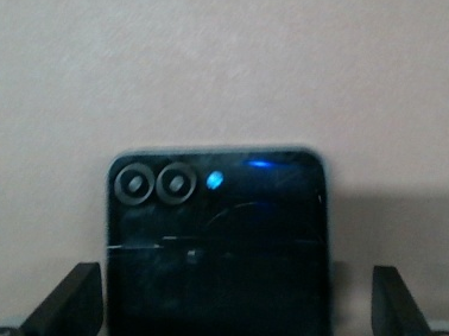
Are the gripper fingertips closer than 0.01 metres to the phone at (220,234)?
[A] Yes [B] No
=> B
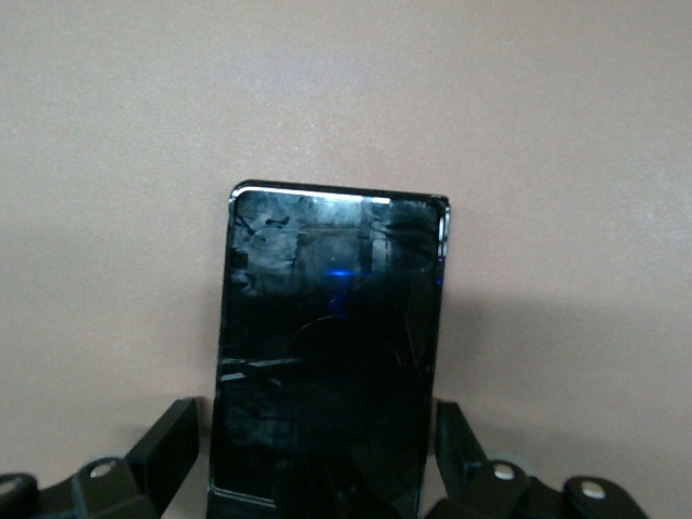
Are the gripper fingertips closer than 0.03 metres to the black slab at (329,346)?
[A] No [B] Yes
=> A
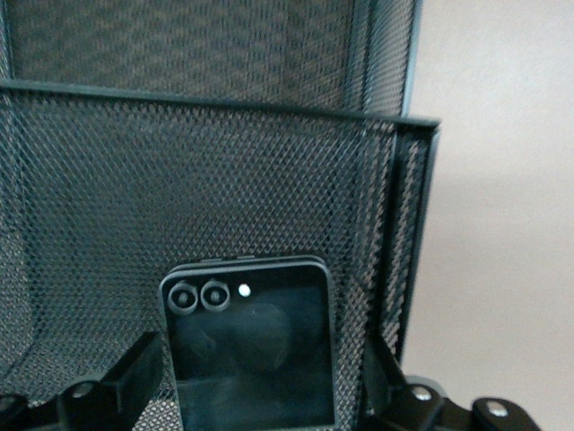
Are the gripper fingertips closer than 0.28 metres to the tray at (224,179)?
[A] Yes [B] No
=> A
